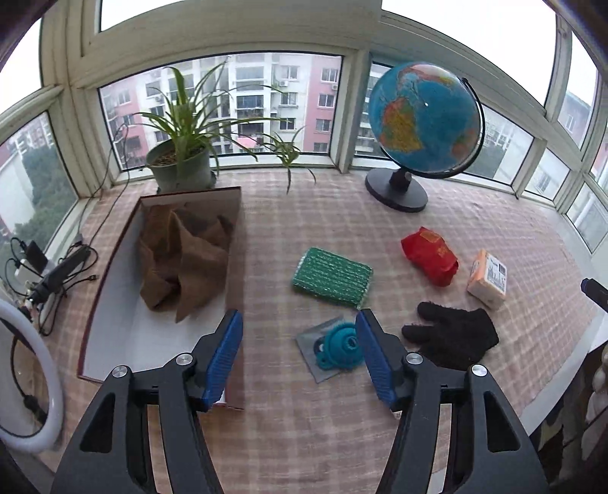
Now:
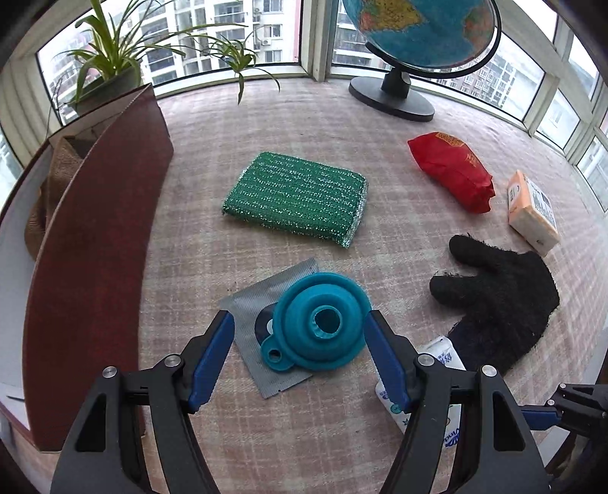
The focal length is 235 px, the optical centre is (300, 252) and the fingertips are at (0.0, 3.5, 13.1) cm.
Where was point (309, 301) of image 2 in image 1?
[344, 335]
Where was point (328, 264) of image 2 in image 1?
[349, 318]
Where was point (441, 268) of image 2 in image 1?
[410, 320]
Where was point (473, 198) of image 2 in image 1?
[439, 278]
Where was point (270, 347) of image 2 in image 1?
[321, 357]
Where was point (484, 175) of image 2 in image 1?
[448, 262]
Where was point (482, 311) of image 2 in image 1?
[435, 345]
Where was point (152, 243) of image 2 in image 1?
[246, 299]
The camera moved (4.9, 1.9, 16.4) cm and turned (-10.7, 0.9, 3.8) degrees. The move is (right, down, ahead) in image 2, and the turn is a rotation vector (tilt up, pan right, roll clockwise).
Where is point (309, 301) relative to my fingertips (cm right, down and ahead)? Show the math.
In image 1: (344, 335)
Lens distortion: too large to triangulate
Estimated depth ≈ 13.6 cm
Right of the camera = (x − centre x) × depth ÷ focal length = (309 − 300) × 13.6 ÷ 235 = 0.5 cm
Down from the camera = (y − centre y) × depth ÷ focal length = (301 − 252) × 13.6 ÷ 235 = 2.8 cm
From the fingertips = (right, down, depth) − fingertips = (0.5, 2.8, 13.6) − (0.0, 3.5, 13.1) = (0.5, -0.7, 0.5) cm
Between the fingers? maybe
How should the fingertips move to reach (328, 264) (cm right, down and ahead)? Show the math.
In image 1: (349, 318)
Lens distortion: too large to triangulate
Estimated depth ≈ 17.9 cm
Right of the camera = (x − centre x) × depth ÷ focal length = (328 − 300) × 17.9 ÷ 235 = 2.1 cm
Down from the camera = (y − centre y) × depth ÷ focal length = (264 − 252) × 17.9 ÷ 235 = 0.9 cm
From the fingertips = (right, down, depth) − fingertips = (2.1, 0.9, 17.9) − (0.0, 3.5, 13.1) = (2.1, -2.6, 4.8) cm
Between the fingers? no
